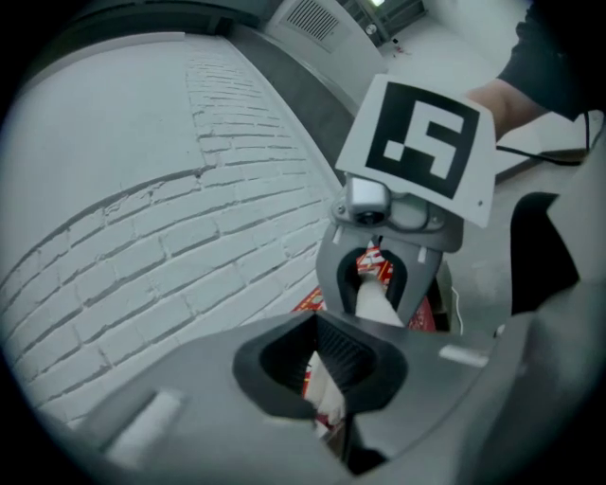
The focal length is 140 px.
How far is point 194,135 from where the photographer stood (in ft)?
0.939

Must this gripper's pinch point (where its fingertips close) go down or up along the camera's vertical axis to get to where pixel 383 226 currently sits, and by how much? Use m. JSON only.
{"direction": "up", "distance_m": 0.064}

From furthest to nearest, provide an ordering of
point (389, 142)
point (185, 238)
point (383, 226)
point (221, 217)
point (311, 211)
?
point (311, 211)
point (221, 217)
point (185, 238)
point (383, 226)
point (389, 142)

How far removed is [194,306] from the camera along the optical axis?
0.212m

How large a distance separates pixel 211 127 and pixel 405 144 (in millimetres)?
523

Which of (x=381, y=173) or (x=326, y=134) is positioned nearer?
(x=381, y=173)

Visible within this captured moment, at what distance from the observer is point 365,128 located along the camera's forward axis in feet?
0.250

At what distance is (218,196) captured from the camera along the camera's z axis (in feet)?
0.974

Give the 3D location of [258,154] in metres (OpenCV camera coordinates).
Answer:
(-0.156, -0.267, 0.398)

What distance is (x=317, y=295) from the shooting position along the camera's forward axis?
0.909 feet

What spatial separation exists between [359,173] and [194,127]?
50.9cm

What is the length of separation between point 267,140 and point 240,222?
1.101 feet

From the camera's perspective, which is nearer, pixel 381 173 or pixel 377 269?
pixel 381 173

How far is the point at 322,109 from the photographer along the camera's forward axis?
0.450 metres

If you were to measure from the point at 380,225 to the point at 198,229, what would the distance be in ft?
1.051

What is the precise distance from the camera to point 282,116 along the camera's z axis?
532mm

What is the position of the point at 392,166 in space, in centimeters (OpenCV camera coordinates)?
(5.3, -4.6, 7.6)

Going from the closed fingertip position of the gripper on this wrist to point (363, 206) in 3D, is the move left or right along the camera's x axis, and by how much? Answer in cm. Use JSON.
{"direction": "right", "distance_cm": 2.9}

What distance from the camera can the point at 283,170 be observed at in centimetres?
44.1

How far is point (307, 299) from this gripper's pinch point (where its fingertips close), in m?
0.184

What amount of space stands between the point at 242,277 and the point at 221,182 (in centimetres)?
23.6

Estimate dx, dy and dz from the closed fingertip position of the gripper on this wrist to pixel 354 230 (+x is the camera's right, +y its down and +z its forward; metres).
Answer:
(0.032, -0.061, 0.007)

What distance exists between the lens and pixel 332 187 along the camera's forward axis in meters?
0.547

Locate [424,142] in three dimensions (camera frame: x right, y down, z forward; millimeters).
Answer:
(70, -59, 62)

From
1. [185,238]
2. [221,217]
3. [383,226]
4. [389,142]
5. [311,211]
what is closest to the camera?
[389,142]

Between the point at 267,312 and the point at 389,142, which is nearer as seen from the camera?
the point at 389,142

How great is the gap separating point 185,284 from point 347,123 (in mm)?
665
